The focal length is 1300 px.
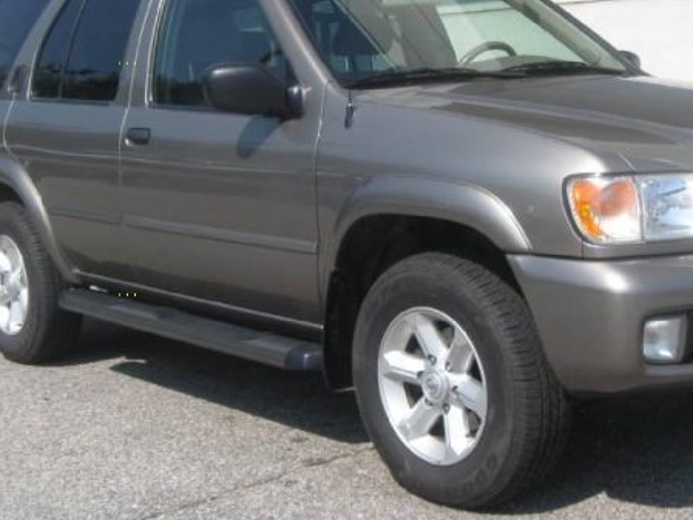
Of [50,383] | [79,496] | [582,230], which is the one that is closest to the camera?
[582,230]

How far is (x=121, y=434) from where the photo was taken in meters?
5.36

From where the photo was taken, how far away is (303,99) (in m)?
4.72

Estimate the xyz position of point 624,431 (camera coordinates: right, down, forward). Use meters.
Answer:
(1.10, 0.68, 5.09)

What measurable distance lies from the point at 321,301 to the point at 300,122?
2.15 feet

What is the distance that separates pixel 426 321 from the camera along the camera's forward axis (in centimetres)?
431

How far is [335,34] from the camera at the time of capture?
4.88 metres

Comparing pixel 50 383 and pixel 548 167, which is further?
pixel 50 383

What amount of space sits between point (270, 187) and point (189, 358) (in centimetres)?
211

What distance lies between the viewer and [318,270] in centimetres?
467

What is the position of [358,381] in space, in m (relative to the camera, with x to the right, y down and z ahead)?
(0.04, 0.42, 4.52)

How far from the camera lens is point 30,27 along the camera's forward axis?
653 cm

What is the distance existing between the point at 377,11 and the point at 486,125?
1.09 m

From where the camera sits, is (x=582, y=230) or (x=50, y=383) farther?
(x=50, y=383)

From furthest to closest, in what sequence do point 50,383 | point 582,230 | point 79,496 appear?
1. point 50,383
2. point 79,496
3. point 582,230

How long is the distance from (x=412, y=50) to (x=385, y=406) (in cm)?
138

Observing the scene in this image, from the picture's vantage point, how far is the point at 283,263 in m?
4.82

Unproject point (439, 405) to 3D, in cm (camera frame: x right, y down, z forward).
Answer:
(31, 48, 429)

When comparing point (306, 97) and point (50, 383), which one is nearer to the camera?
point (306, 97)

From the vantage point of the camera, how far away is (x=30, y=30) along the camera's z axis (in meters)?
6.52

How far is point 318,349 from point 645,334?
4.48ft

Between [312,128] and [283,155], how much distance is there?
17 centimetres

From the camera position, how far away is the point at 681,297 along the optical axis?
371 cm
